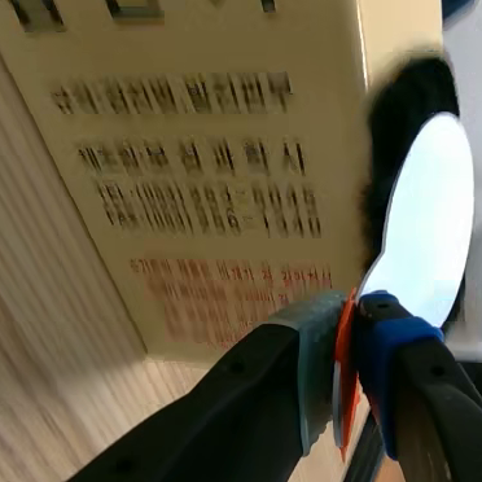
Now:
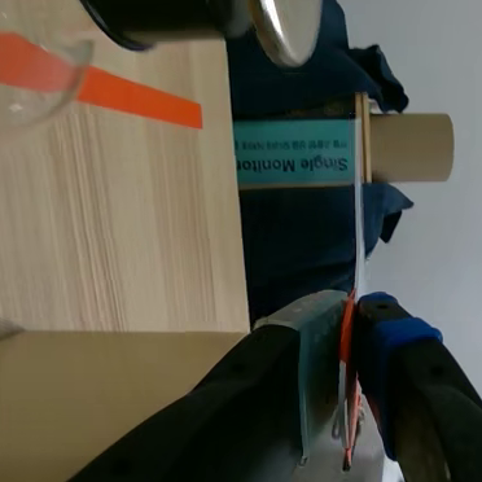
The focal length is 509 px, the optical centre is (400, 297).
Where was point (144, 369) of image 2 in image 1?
out of view
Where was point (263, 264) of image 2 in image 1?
out of view
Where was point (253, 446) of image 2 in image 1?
on the gripper
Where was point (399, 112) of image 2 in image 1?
out of view
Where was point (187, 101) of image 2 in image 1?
out of view
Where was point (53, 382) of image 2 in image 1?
out of view
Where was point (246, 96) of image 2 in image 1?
out of view
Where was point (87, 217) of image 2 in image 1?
out of view
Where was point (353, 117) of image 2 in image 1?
out of view
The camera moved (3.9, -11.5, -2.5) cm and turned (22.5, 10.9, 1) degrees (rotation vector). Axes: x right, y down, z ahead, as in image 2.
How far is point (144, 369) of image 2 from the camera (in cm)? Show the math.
In image 1: out of view, so can't triangulate
Depth ≈ 18.4 cm
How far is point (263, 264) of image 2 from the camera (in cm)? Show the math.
In image 1: out of view, so can't triangulate
Depth ≈ 54.4 cm
